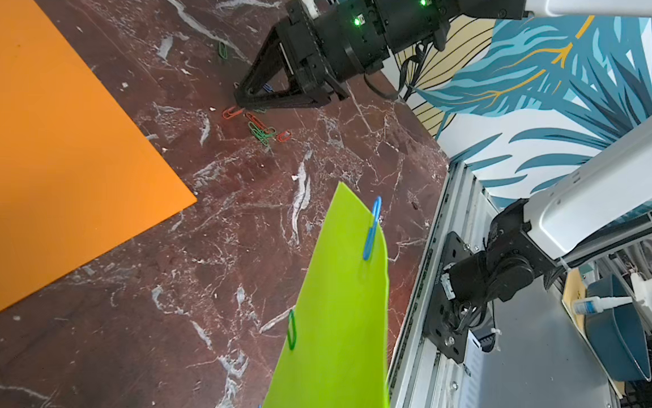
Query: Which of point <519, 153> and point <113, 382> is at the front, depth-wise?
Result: point <113, 382>
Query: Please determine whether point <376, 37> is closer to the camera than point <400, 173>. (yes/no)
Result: yes
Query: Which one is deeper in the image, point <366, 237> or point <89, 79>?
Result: point <89, 79>
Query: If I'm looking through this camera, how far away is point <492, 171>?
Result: 0.743 meters
